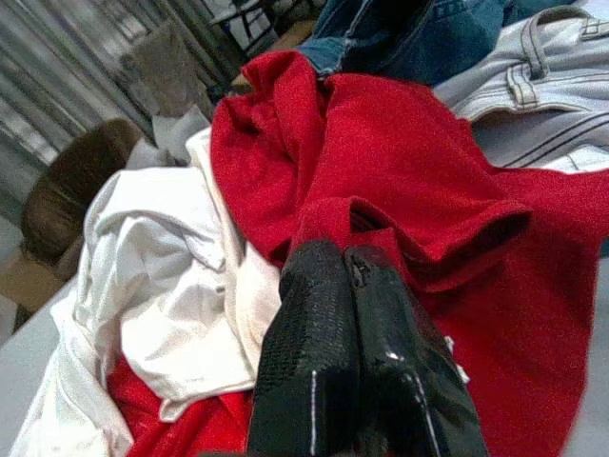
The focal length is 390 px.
1. Given the surface at 424,72 and the surface at 182,369, return the one closer to the camera.
The surface at 182,369.
2. Is the camera more than 30 centimetres away from the surface at 209,363? (Y/N)
N.
3. Tell me the distance between the camera and the surface at 257,136. Roughly is fine. Don't use digits.
Twenty-six centimetres.
4. From this vantage point, how far off is the surface at 294,210? Roughly is fine. Don't use digits.
Twenty-one centimetres.
